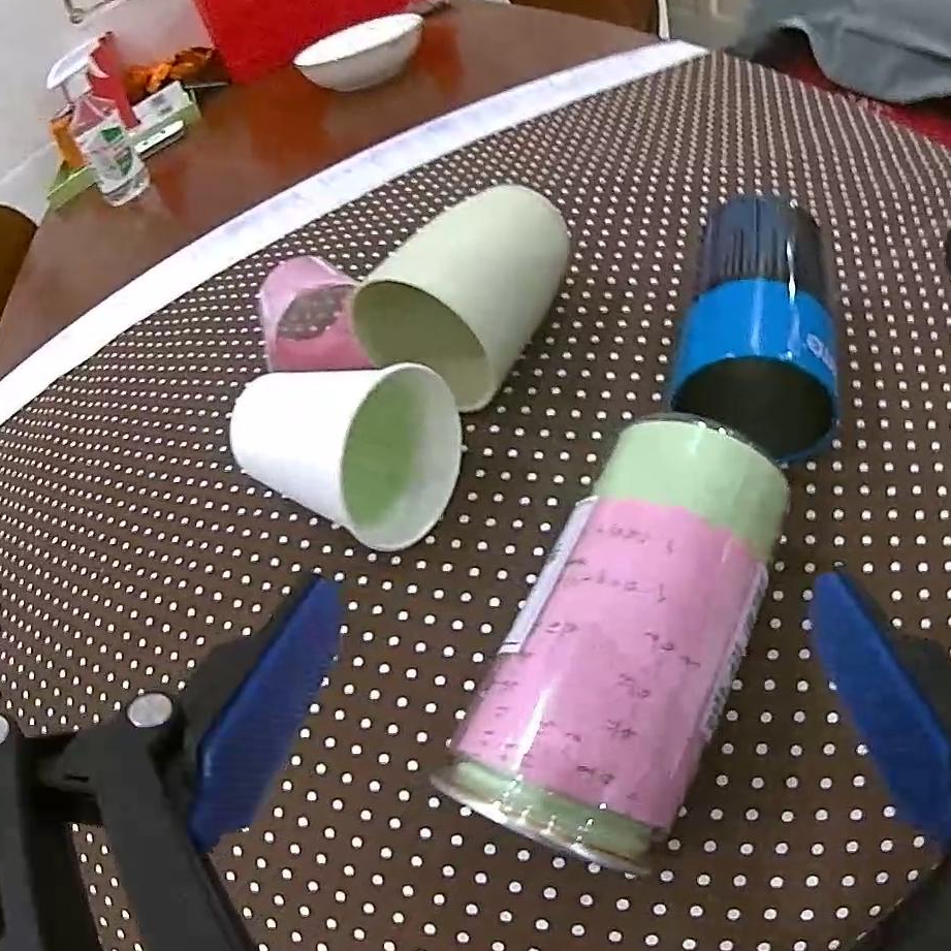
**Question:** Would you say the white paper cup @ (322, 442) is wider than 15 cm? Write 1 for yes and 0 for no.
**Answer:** 0

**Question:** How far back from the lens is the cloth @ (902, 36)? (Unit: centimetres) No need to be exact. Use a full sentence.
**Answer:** The distance from the camera to the cloth @ (902, 36) is 59 cm.

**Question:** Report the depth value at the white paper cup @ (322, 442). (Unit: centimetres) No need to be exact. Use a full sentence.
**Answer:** The white paper cup @ (322, 442) has a depth from the camera of 22 cm.

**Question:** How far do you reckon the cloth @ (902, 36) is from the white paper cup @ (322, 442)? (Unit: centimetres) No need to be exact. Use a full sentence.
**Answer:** The direct distance between the cloth @ (902, 36) and the white paper cup @ (322, 442) works out to 76 cm.

